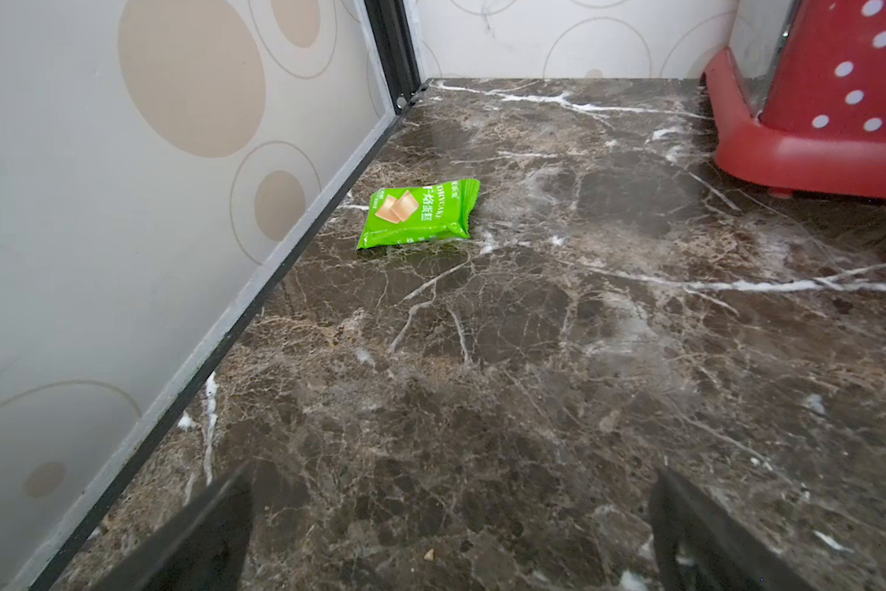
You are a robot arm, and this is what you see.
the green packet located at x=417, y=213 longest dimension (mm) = 76
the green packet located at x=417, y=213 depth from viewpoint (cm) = 26.8
